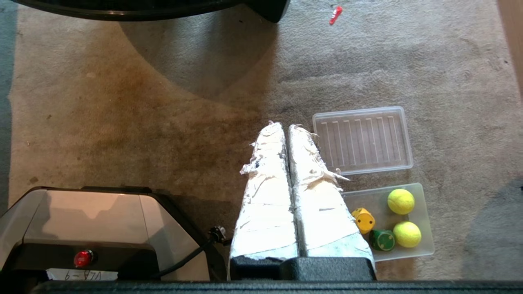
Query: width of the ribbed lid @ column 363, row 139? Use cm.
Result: 18 cm
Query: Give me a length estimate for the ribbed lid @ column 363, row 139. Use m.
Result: 0.26 m
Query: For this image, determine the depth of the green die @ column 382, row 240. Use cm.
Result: 66 cm
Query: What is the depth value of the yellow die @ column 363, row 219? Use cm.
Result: 66 cm
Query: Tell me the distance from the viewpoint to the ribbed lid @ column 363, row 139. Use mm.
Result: 745 mm
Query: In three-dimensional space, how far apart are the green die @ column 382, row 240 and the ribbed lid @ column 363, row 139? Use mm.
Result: 272 mm
